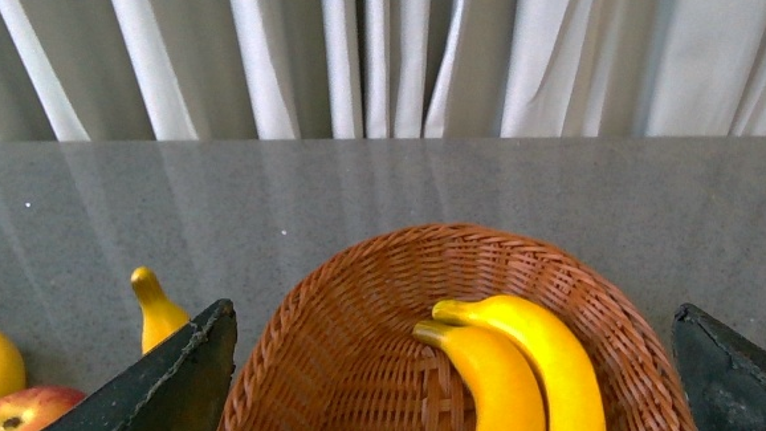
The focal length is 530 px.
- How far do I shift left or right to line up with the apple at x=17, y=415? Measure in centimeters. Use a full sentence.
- The sideways correction needed to align the end effector with the apple at x=17, y=415 is 21.7 centimeters left.
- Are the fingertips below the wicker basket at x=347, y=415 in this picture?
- No.
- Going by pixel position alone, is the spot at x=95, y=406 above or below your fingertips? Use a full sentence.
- In the image, the spot at x=95, y=406 is below the fingertips.
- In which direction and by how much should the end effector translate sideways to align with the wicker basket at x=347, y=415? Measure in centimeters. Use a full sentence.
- Lining my fingers up with the wicker basket at x=347, y=415 takes a sideways move of 4.8 centimeters left.
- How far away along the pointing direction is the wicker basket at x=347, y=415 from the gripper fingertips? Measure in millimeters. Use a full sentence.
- The fingertips would draw level with the wicker basket at x=347, y=415 after a forward move of 144 millimeters.
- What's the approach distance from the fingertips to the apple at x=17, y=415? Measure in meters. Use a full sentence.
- The apple at x=17, y=415 lies ahead of the gripper tips, along the gripper axis, by 0.107 meters.
